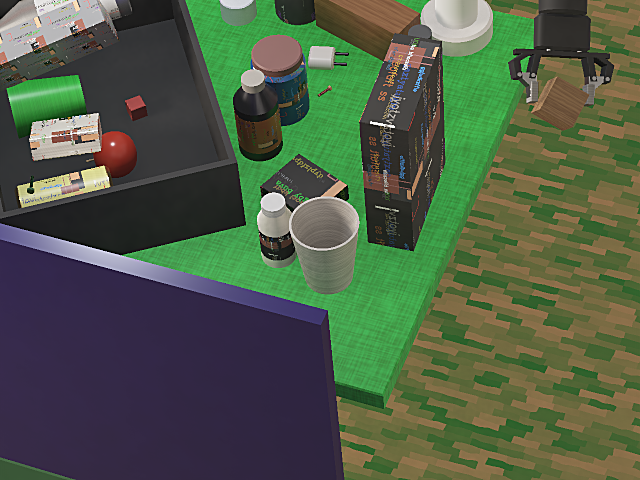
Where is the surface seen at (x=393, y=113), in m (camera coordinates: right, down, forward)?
(0.087, -0.149, 2.553)

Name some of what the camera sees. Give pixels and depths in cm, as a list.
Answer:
- box [403, 141]: 255.1 cm

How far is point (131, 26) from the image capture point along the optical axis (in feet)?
9.791

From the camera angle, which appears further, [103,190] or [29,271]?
[103,190]

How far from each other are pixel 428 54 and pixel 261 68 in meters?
0.265

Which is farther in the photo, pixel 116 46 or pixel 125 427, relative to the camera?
pixel 116 46

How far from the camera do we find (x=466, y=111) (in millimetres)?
2852

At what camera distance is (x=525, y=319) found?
349.8 cm

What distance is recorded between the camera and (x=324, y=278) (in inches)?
103.93

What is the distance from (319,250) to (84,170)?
0.353 meters

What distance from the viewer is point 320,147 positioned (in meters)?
2.828

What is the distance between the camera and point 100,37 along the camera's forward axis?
9.128 feet

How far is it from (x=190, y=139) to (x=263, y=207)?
0.254 meters

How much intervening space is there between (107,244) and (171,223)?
0.276 feet

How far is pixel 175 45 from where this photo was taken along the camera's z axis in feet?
9.713

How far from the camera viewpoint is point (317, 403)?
2.308 meters

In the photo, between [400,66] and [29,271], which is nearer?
[29,271]

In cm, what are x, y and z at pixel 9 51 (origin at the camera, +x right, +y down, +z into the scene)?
(-39.3, -23.8, 274.0)
